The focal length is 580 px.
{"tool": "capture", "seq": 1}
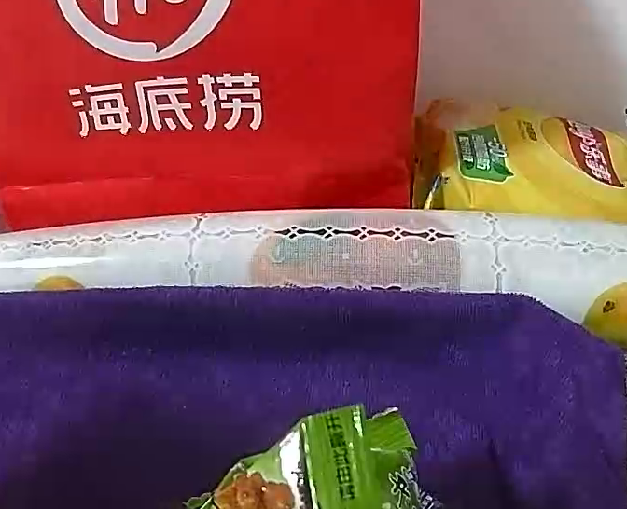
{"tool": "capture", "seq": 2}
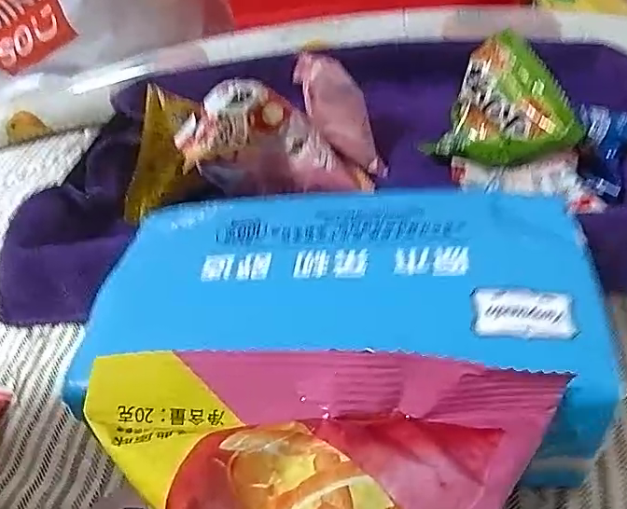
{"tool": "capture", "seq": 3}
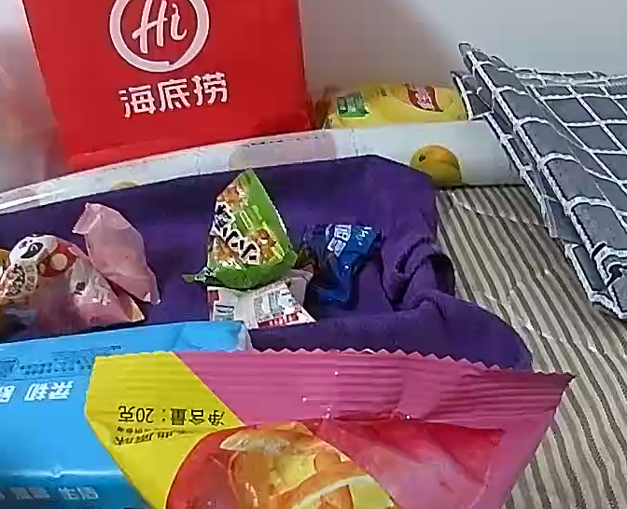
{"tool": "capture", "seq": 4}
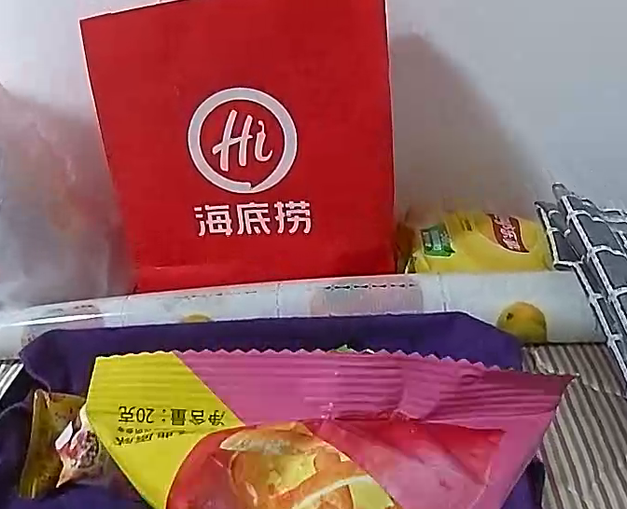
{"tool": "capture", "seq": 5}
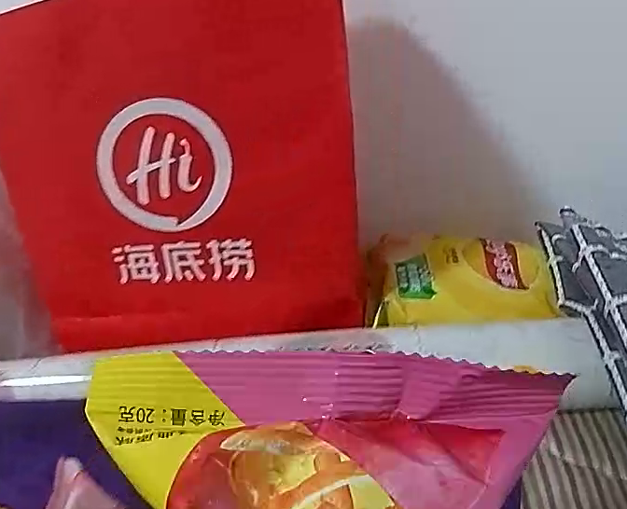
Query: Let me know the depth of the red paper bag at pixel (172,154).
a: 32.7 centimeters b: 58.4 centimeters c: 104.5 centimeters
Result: a
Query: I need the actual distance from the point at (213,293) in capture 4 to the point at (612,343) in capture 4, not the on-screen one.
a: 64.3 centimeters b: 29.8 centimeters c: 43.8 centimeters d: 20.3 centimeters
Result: b
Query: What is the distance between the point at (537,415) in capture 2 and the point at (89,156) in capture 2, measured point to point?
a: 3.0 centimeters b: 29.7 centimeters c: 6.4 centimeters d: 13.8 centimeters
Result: b
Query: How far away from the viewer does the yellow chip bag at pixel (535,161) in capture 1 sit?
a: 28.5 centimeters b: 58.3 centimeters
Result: a
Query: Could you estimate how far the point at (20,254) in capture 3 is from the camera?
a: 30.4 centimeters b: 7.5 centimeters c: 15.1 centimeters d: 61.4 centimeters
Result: a
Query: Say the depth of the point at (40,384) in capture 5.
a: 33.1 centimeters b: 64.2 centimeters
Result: a
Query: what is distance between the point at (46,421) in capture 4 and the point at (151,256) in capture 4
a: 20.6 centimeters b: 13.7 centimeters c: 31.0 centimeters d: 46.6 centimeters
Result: a
